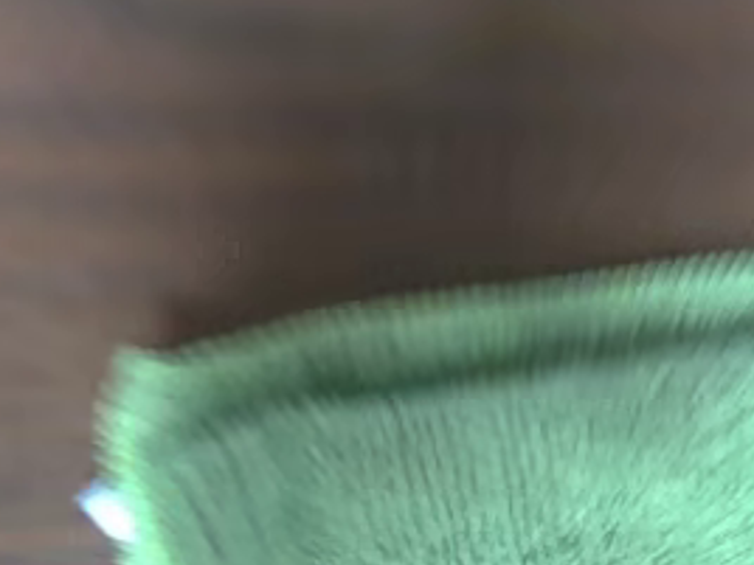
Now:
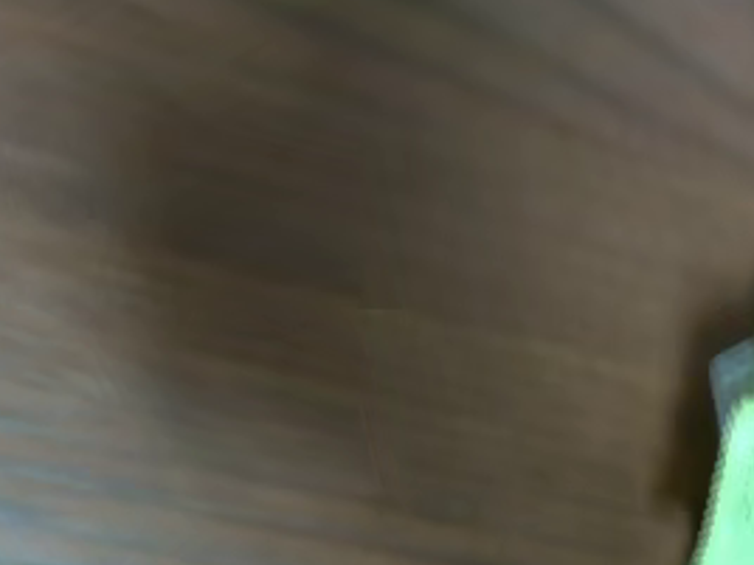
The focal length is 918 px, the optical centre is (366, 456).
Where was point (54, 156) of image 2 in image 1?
out of view
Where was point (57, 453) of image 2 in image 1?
out of view
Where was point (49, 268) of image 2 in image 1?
out of view
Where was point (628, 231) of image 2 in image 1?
out of view
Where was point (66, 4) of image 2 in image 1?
out of view
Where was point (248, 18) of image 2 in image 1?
out of view
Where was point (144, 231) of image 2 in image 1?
out of view
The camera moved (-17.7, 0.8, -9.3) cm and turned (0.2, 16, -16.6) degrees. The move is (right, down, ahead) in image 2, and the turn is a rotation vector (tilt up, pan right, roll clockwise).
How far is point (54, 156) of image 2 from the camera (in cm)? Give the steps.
Same point in image 1: out of view, so can't triangulate
Depth ≈ 19.0 cm
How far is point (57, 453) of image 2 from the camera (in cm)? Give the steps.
Same point in image 1: out of view, so can't triangulate
Depth ≈ 19.4 cm
